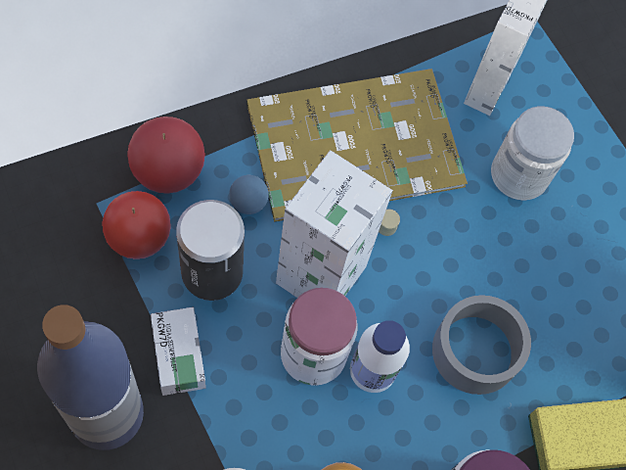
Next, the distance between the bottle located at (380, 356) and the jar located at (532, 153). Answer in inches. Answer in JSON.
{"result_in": 10.8}
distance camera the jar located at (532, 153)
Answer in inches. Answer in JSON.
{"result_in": 42.8}
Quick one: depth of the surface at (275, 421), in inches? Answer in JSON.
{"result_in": 42.0}
